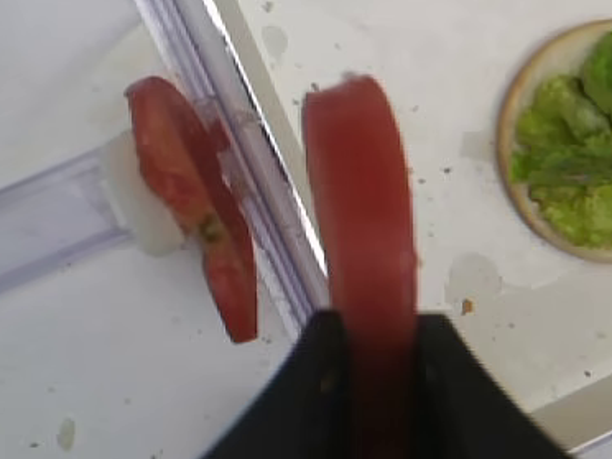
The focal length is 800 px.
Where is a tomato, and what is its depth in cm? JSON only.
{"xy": [181, 173], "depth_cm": 24.4}
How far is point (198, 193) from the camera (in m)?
0.247
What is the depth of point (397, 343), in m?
0.108
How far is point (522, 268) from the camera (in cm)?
32.4
